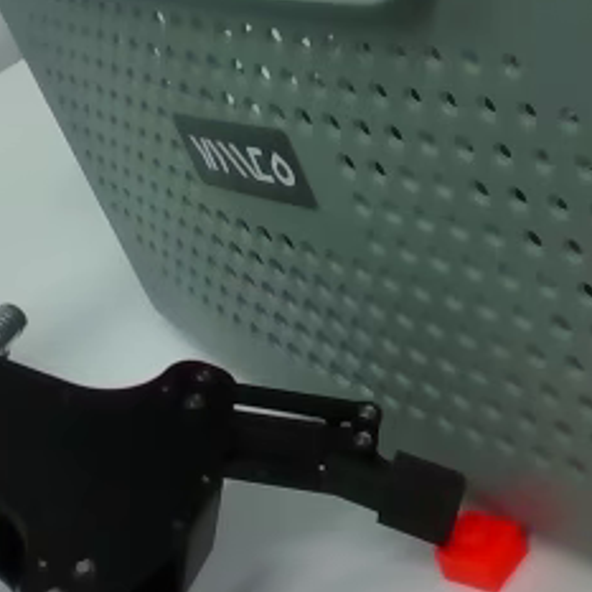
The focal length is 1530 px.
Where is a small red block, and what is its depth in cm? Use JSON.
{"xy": [484, 552], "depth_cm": 37.4}
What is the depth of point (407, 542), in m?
0.397
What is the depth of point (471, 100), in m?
0.291
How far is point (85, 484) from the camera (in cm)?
33.6
